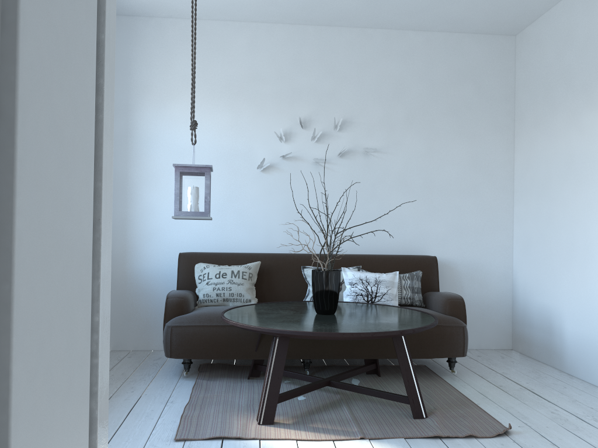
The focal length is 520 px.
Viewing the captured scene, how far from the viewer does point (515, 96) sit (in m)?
4.63

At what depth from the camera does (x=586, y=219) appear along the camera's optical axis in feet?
11.9

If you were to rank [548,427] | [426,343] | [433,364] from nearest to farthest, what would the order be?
[548,427] → [426,343] → [433,364]

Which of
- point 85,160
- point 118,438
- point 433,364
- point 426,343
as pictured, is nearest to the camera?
point 85,160

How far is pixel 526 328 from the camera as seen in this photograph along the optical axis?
4.38 meters

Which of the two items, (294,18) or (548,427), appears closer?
(548,427)

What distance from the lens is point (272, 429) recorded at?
259cm

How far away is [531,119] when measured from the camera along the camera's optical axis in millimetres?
4362

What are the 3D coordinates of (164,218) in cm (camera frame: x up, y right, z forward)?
(13, -113, 436)

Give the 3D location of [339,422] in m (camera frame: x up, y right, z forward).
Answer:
(-0.99, 0.21, 2.71)

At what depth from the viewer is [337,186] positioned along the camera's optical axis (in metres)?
4.49

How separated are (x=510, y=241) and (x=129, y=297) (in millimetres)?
3344

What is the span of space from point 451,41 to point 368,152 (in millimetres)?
1246

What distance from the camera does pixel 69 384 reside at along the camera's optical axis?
1.87ft

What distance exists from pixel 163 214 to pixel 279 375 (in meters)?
2.15

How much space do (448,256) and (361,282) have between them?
1076 mm

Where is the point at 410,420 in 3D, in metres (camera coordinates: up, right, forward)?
(-0.99, 0.59, 2.74)

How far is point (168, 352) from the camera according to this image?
3.45 metres

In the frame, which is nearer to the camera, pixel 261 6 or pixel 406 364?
pixel 406 364

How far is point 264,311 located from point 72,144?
9.04ft

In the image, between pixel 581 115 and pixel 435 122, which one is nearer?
pixel 581 115

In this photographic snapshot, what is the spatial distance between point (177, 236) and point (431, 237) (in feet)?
7.24

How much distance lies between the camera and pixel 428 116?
4.57 meters
